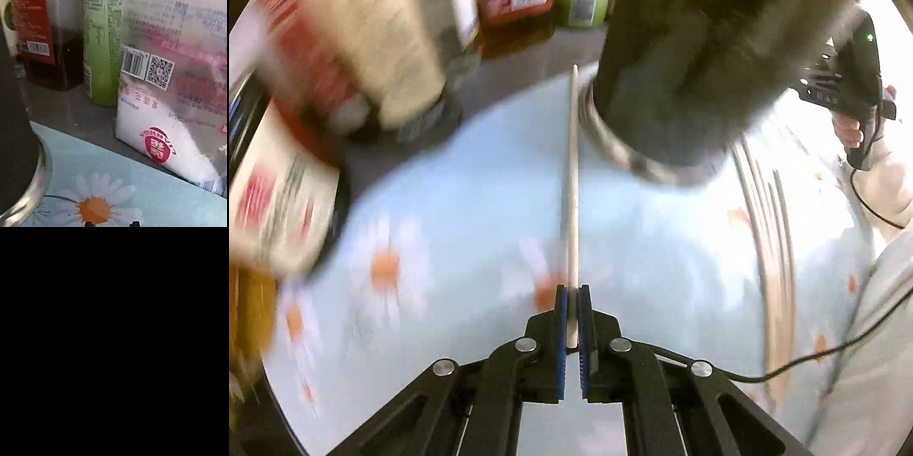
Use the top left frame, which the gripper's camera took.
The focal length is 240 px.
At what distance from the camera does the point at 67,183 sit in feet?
0.570

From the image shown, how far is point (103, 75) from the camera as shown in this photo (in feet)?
0.726

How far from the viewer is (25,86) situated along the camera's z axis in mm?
278

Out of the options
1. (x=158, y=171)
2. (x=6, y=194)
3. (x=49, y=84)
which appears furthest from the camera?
(x=49, y=84)

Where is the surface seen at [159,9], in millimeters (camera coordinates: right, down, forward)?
(29, -69, 145)

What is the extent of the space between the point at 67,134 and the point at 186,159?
0.107 metres

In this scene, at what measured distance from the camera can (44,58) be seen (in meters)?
0.246

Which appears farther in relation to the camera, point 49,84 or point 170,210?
point 49,84

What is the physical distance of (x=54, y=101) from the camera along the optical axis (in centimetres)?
25.5

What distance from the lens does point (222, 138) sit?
0.150m

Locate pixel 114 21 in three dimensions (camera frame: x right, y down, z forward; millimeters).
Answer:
(1, -76, 188)

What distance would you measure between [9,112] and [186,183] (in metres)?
0.132

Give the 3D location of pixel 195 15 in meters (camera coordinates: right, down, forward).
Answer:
(0.048, -0.061, 0.131)

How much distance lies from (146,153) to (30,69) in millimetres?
169

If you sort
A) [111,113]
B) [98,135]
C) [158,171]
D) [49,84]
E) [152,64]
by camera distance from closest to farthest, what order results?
[152,64], [158,171], [98,135], [111,113], [49,84]

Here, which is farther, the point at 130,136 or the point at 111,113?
the point at 111,113

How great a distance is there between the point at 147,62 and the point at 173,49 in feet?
0.070

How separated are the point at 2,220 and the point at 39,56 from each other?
0.171 metres

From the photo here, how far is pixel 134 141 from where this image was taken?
7.47 inches

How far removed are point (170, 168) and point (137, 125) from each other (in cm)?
4.1

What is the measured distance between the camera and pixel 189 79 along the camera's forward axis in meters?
0.146

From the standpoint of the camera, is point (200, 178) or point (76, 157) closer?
point (200, 178)

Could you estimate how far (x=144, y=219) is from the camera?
15.1 cm
